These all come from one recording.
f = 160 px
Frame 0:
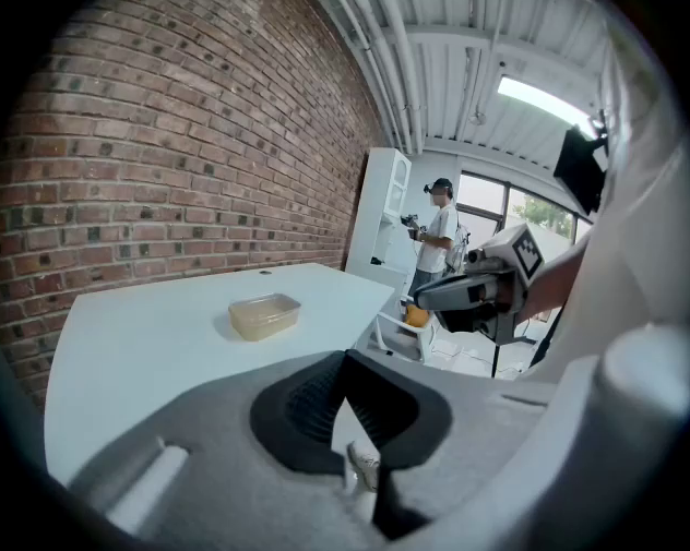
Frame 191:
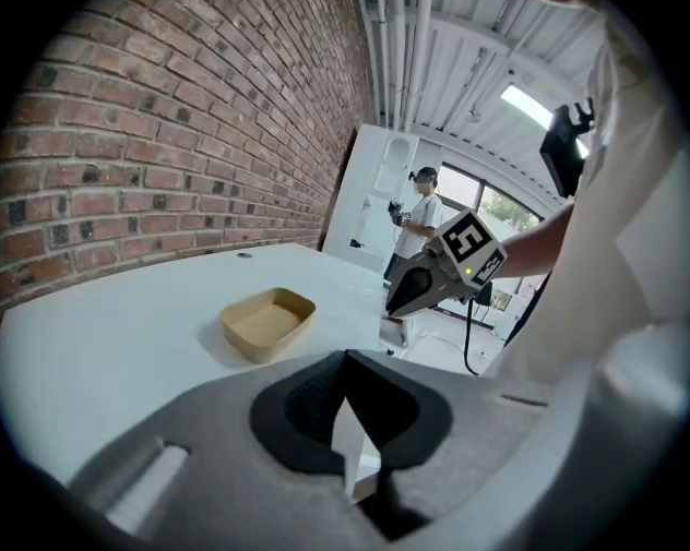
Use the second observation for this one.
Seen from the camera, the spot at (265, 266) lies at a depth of 57 cm.
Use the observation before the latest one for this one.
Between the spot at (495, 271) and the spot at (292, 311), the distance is 40 cm.
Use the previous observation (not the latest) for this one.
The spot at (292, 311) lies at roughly 39 cm from the camera.
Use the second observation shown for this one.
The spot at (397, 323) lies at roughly 100 cm from the camera.
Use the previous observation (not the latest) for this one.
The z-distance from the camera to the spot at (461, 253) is 135 cm.
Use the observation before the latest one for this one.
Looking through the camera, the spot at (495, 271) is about 16 cm away.
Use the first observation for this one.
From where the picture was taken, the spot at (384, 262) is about 173 cm away.
